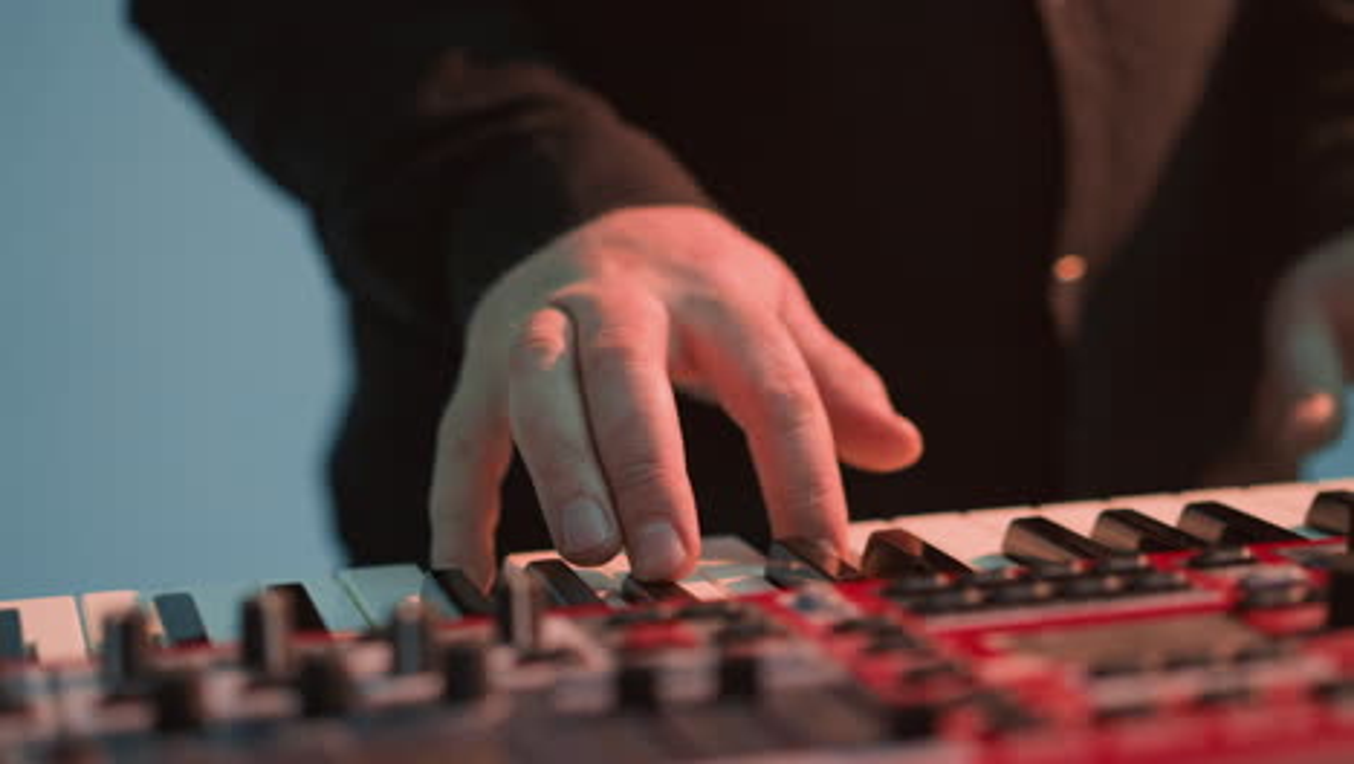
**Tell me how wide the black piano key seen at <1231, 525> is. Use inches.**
approx. 0.4 inches

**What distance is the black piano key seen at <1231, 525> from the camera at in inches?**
approx. 24.5 inches

